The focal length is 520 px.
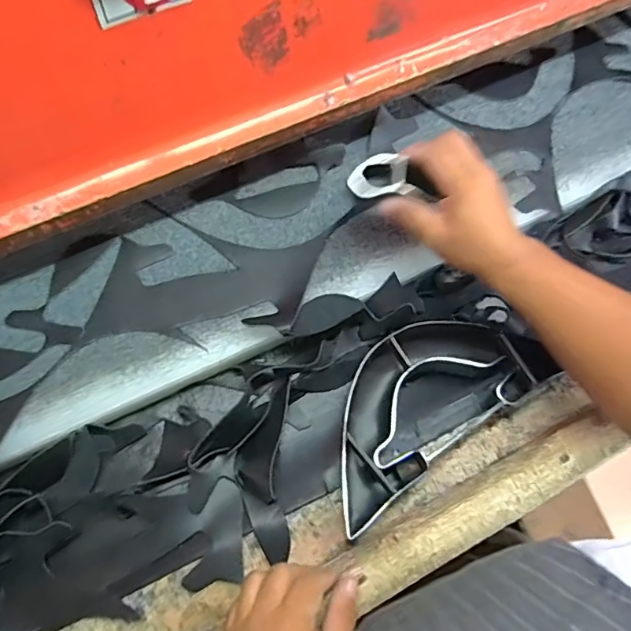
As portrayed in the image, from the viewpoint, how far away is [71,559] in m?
0.416

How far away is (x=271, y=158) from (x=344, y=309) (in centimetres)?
17.3

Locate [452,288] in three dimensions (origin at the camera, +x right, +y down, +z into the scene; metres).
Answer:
(0.139, -0.027, 0.538)

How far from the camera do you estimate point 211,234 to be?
1.643 ft

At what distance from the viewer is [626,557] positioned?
241 mm

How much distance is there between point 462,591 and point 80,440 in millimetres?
331

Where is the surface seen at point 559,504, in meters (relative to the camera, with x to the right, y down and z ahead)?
(0.653, 0.508, 1.394)

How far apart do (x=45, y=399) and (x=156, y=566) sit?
167 mm

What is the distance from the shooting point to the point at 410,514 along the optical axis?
0.448 metres

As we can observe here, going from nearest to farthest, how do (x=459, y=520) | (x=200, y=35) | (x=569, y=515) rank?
(x=200, y=35) → (x=459, y=520) → (x=569, y=515)

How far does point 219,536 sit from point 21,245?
287 millimetres

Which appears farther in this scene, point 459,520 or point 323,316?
point 323,316

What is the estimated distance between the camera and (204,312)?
0.475m

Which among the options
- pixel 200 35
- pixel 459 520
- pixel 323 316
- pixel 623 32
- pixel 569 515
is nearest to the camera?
pixel 200 35

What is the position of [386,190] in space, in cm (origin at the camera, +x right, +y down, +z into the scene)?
(5.8, -10.2, 43.7)

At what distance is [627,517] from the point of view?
1.329m

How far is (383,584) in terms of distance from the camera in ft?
1.297

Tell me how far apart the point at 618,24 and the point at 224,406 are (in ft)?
2.101

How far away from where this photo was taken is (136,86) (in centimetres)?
38.3

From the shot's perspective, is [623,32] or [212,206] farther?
[623,32]

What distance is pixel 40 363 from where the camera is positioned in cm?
44.4

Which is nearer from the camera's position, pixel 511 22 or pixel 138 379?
pixel 138 379

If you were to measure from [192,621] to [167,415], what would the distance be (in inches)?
6.71
